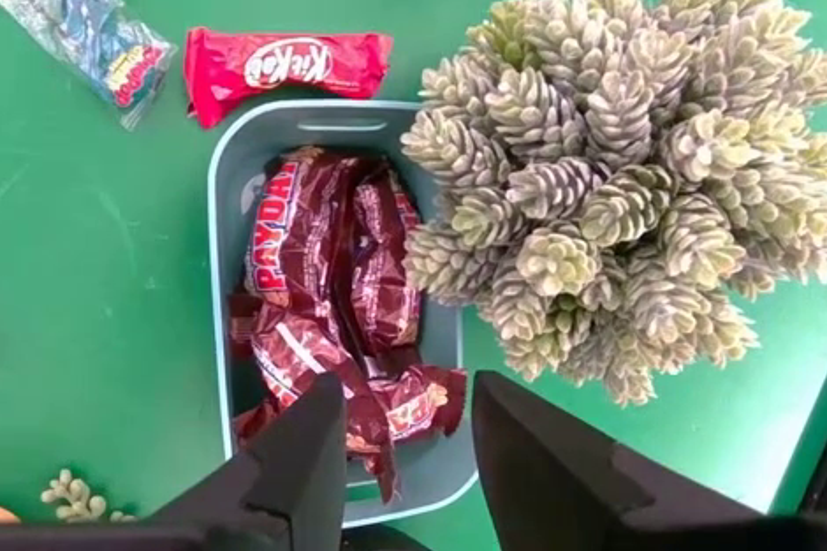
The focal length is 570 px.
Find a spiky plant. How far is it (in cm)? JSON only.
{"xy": [623, 154], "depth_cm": 16.3}
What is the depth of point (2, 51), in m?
0.216
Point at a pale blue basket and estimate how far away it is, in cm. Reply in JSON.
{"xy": [284, 125], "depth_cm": 20.8}
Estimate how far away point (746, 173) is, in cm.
15.7
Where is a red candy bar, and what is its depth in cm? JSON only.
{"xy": [236, 64], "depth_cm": 22.3}
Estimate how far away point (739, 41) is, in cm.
15.2
